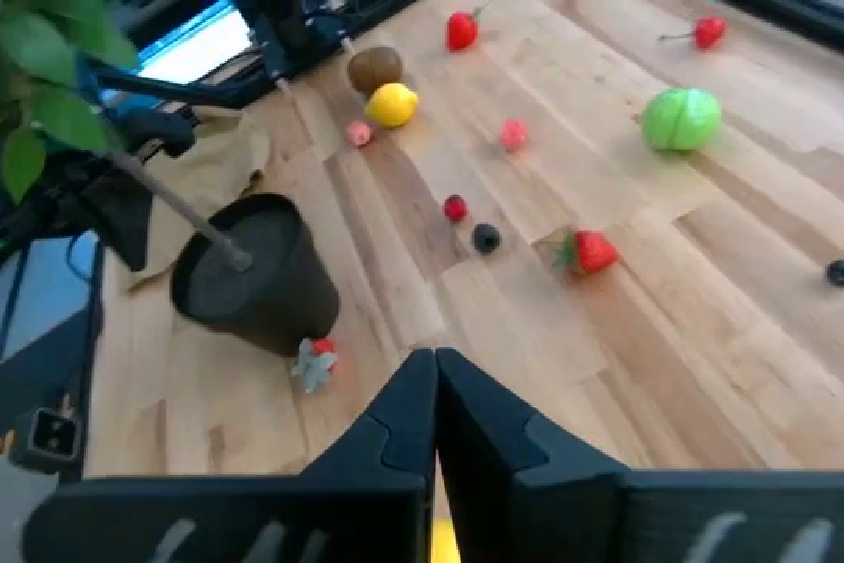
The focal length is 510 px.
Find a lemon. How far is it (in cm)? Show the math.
Pixel: (393, 100)
Edge pixels: (371, 94), (412, 114)
Size in pixels = √((412 − 371)² + (114 − 94)²) = 46 px
True size ≈ 4.7 cm
Depth = focal length × true size / size in pixels = 510 × 4.7 / 46 = 52.1 cm
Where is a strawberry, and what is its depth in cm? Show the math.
Pixel: (588, 252)
Edge pixels: (566, 240), (610, 265)
Size in pixels = √((610 − 566)² + (265 − 240)²) = 51 px
True size ≈ 3.4 cm
Depth = focal length × true size / size in pixels = 510 × 3.4 / 51 = 34.0 cm
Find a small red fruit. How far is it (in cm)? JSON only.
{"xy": [455, 208], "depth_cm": 43.8}
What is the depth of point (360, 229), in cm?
48.8
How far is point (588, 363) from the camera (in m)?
0.332
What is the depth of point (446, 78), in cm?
56.8
